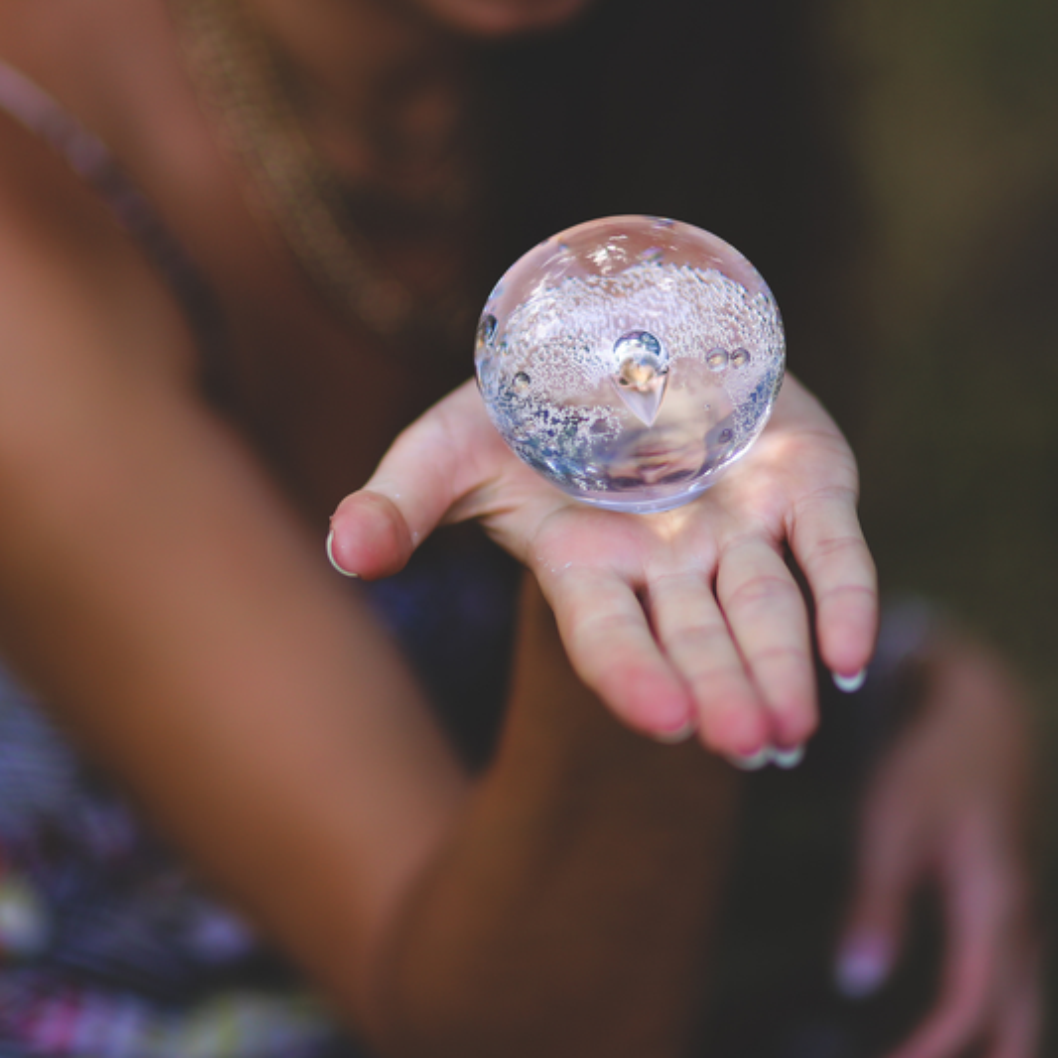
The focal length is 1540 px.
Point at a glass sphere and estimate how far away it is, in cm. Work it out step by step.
Location: (630, 360)
Endpoints: (479, 376), (781, 344)
Apparent size = √((781 - 479)² + (376 - 344)²) = 304 px
Real size ≈ 7.5 cm
Depth = focal length · real size / apparent size = 1540 · 7.5 / 304 = 38.0 cm
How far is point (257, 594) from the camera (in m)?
0.498
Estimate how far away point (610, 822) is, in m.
0.454
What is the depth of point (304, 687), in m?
0.492
